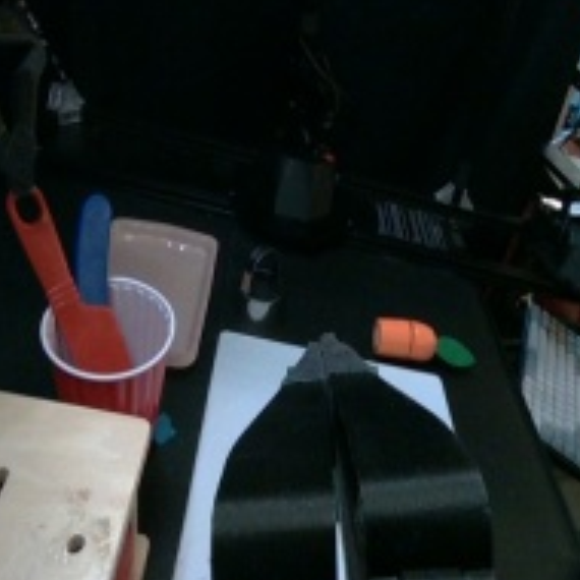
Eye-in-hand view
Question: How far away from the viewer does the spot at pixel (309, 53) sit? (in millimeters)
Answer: 671 mm

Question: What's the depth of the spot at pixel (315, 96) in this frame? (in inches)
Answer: 27 in

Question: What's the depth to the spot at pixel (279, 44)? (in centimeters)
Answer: 81 cm

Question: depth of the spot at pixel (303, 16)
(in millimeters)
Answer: 666 mm

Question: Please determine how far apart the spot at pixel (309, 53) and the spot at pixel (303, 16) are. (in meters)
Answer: 0.04 m

